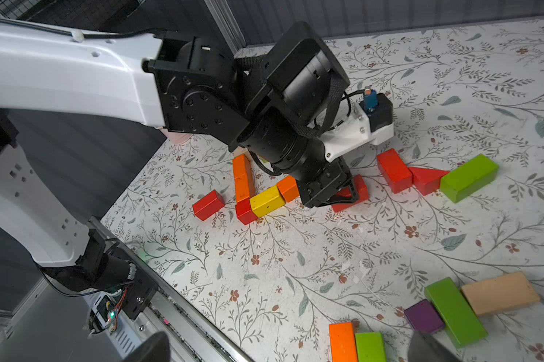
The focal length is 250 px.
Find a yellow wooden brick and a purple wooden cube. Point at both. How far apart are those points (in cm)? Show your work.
Yellow wooden brick: pixel (266, 200), depth ≈ 44.3 cm
Purple wooden cube: pixel (423, 316), depth ≈ 27.4 cm
Gap across the image ≈ 23.0 cm
Depth gap = 44.3 − 27.4 = 16.9 cm
Straight-line distance = √(gap across the image² + depth gap²) = √(23.0² + 16.9²) = 28.5 cm
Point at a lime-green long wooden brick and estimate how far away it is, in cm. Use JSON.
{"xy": [468, 177], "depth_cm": 32.6}
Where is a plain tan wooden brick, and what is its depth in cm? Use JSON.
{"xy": [499, 293], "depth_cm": 25.7}
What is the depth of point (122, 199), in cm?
69.1
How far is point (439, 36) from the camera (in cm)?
51.9
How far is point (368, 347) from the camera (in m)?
0.279
